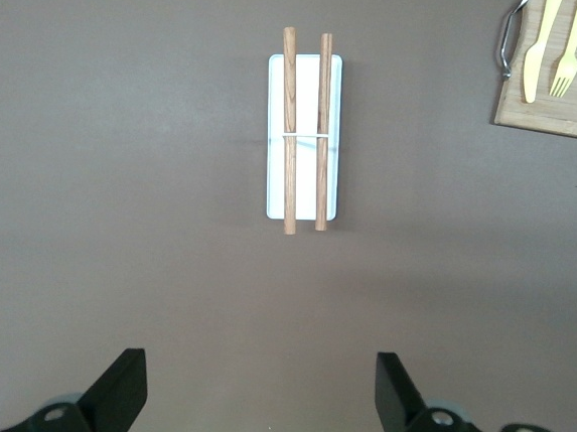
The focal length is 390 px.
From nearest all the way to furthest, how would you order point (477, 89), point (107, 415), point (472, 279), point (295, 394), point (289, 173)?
point (107, 415) < point (289, 173) < point (477, 89) < point (472, 279) < point (295, 394)

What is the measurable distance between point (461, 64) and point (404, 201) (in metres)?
0.212

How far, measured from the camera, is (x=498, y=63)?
564mm

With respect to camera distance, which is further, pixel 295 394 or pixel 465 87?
pixel 295 394

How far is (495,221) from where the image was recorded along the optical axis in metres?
0.596

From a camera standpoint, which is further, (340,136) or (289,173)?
(340,136)

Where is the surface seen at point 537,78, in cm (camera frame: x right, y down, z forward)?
(34.8, -19.3, 54.8)

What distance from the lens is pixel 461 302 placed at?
616mm

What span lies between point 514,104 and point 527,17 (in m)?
0.116

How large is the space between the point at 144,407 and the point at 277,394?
0.235 metres

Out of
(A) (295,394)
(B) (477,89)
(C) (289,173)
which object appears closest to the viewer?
(C) (289,173)

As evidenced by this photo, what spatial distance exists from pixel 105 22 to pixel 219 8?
17.0 centimetres

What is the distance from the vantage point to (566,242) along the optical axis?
1.958 feet

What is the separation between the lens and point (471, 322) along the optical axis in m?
0.620

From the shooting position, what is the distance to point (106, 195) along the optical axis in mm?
613

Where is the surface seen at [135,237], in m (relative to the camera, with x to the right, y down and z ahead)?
(-0.245, 0.034, 0.621)

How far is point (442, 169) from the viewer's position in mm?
589

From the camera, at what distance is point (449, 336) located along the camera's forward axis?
24.60 inches

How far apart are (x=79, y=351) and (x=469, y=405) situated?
0.666 metres

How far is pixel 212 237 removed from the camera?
24.28 inches

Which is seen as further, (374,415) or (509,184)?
(374,415)

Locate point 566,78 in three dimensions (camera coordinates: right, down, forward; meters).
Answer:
(0.386, -0.192, 0.545)

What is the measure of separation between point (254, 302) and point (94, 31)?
0.477 meters
